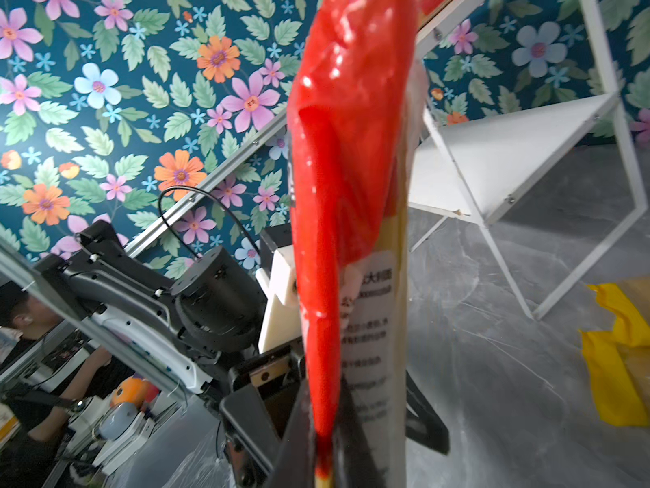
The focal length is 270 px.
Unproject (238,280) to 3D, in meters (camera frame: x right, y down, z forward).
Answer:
(-0.080, 0.031, 0.254)

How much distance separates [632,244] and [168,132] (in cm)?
87.2

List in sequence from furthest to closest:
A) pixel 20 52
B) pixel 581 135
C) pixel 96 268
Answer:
pixel 20 52
pixel 96 268
pixel 581 135

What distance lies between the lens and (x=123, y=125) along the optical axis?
0.64m

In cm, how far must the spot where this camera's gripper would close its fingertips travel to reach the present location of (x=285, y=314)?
8.8

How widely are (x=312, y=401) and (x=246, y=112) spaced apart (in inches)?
29.82

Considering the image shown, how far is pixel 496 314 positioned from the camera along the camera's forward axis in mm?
388

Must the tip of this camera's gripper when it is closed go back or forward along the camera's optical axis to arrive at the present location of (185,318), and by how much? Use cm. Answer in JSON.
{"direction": "forward", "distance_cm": 14.4}

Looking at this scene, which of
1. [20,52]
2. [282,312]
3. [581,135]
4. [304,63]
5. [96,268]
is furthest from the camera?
[20,52]

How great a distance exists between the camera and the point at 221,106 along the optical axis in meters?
0.69

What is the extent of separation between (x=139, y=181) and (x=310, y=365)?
77.1cm

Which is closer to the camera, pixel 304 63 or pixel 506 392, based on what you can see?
pixel 304 63

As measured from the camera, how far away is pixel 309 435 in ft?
0.23

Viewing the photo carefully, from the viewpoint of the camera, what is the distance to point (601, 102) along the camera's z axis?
29.8cm

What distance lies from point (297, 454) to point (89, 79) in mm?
849

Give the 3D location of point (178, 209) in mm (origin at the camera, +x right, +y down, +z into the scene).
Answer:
(-366, -82, 677)

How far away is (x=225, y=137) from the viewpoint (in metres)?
0.70

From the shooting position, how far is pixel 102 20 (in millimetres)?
586

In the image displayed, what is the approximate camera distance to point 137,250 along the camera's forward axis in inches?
26.44

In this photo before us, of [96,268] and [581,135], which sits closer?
[581,135]

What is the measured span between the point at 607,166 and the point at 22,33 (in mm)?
1137

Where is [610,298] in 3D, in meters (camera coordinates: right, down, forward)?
(0.300, 0.053, 0.291)

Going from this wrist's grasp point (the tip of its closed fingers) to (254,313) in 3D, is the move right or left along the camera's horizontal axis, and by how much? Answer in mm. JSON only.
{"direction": "left", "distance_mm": 63}

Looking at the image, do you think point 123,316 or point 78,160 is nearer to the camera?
point 123,316

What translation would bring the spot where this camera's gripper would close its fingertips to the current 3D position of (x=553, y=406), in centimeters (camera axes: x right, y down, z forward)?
(23.2, 10.6, 18.7)

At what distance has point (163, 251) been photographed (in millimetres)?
717

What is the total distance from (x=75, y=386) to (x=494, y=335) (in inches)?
65.81
